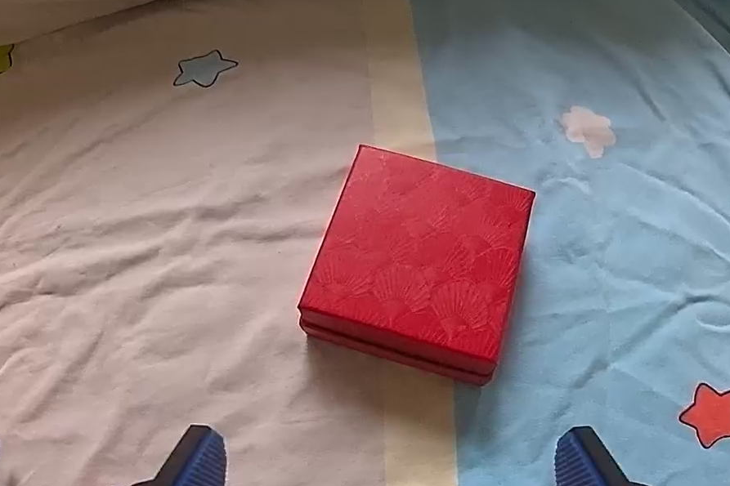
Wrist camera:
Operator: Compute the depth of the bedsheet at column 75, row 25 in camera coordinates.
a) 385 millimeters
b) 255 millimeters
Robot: b) 255 millimeters
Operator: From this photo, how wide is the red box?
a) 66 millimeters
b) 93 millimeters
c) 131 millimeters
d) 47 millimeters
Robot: a) 66 millimeters
